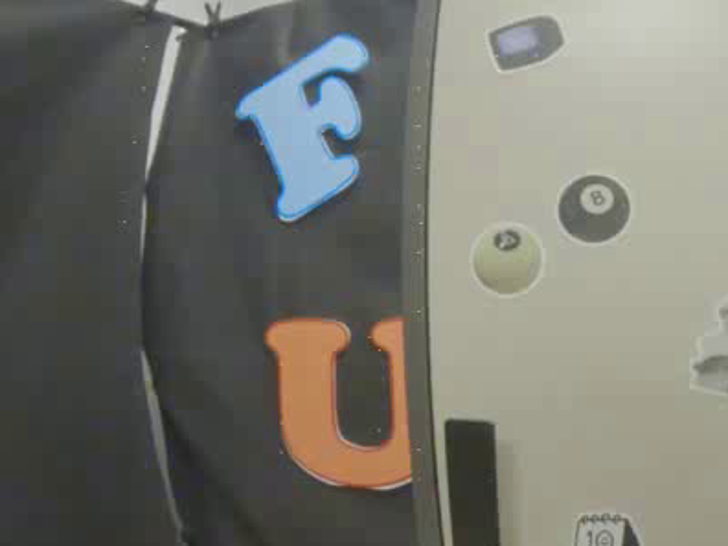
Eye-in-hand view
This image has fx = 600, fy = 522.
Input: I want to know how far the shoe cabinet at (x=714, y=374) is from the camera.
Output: Approximately 282 millimeters.
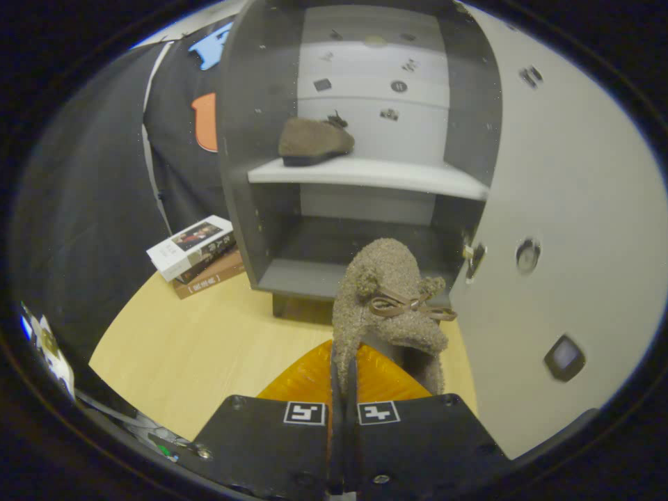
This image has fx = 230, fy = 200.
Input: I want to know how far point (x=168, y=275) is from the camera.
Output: Approximately 465 millimeters.
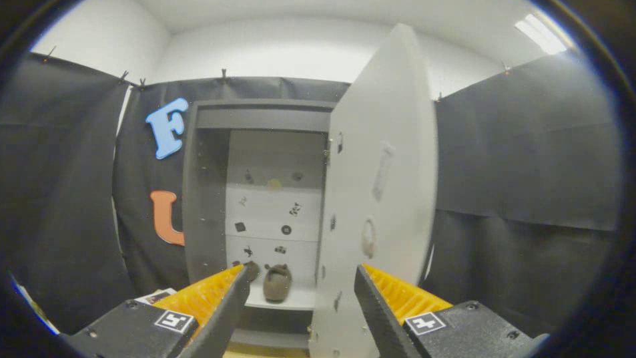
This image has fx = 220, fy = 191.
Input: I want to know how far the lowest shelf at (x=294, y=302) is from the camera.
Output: Approximately 551 millimeters.
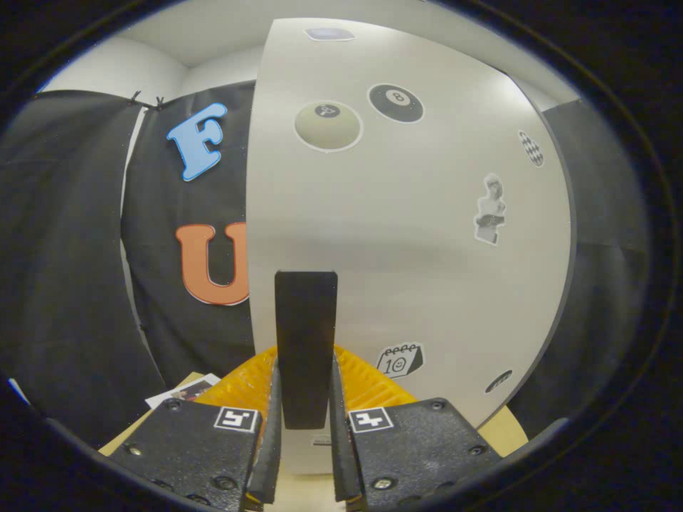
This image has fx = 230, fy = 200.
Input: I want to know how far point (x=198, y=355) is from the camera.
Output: Approximately 630 millimeters.
